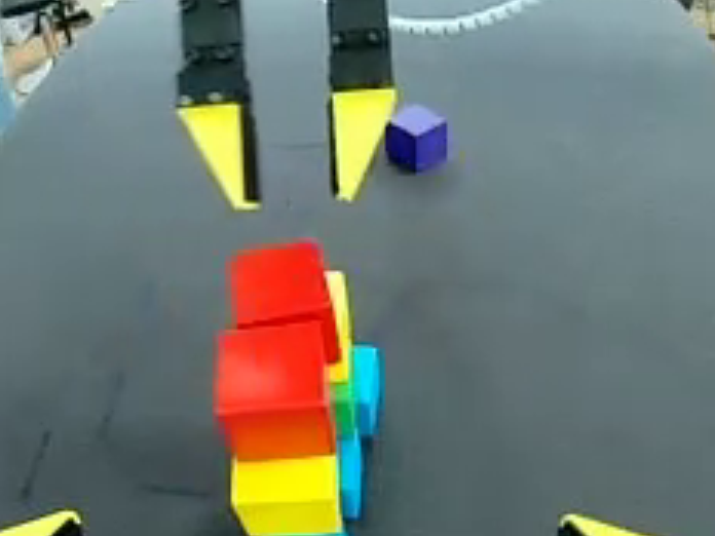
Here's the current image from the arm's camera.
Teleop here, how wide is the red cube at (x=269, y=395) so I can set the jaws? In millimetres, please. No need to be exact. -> Around 31 mm, I'd say.
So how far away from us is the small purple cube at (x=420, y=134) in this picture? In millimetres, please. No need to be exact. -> 406 mm from the camera.
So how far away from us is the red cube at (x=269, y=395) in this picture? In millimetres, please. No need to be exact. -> Around 177 mm.
